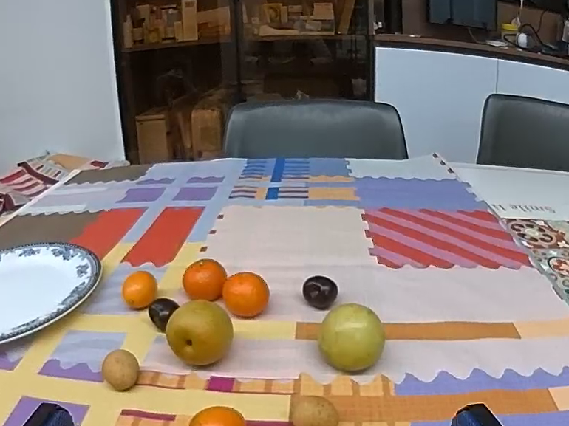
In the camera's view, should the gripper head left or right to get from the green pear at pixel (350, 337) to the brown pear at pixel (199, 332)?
Left
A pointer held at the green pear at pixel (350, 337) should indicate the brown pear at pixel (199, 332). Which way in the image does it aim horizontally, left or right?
Left
